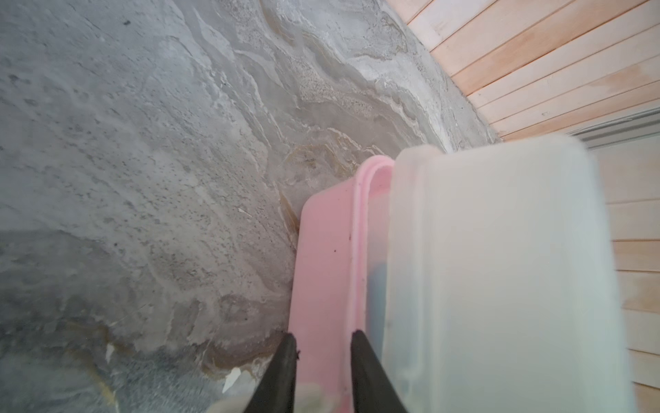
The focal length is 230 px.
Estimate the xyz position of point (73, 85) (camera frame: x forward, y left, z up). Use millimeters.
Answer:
(110, 119, 57)

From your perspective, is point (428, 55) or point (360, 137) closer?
point (360, 137)

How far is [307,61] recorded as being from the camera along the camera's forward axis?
0.20 metres

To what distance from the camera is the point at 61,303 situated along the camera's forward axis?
10.0cm

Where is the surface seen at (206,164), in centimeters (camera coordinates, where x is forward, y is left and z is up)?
(14.1, 7.1, 2.8)

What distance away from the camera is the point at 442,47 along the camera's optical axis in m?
0.37

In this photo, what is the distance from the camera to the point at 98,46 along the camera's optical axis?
0.383 feet

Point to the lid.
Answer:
(492, 279)

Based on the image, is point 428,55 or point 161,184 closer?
point 161,184

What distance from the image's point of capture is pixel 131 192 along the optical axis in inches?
4.67

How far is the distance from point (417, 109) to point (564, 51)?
0.29 m

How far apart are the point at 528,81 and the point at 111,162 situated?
0.60 m

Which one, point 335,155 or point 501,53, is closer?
point 335,155

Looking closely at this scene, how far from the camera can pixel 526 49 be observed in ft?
1.19

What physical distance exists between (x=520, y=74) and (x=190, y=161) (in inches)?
21.30

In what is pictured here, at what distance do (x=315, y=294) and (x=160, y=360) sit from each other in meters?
0.09

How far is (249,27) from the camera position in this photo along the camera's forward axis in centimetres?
16.8

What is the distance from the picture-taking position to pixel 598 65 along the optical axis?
37.8cm
